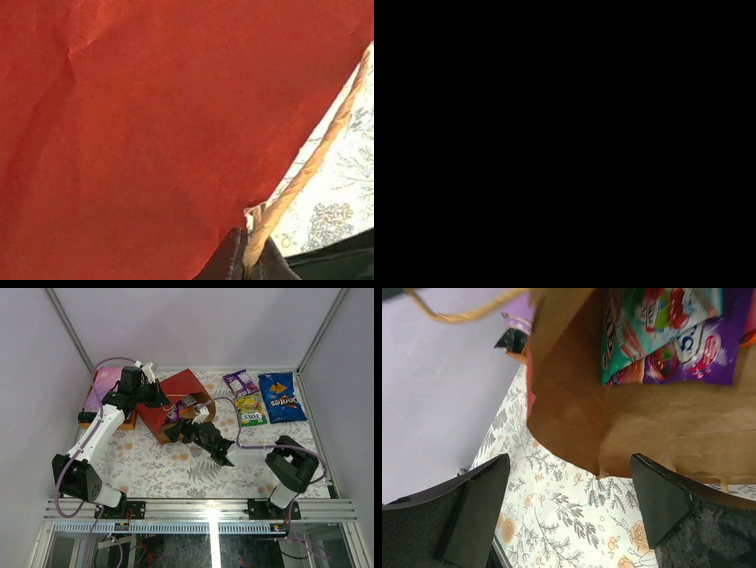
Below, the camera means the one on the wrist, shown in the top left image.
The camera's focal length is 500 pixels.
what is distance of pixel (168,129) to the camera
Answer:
16.7 cm.
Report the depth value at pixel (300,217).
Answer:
43.1 cm.
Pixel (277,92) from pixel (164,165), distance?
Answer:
4.5 cm.
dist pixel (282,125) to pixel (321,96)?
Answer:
1.7 cm.
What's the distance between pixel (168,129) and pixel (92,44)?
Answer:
3.5 cm.
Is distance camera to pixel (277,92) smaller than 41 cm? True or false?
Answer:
True.
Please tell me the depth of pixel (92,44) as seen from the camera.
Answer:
16.4 cm.
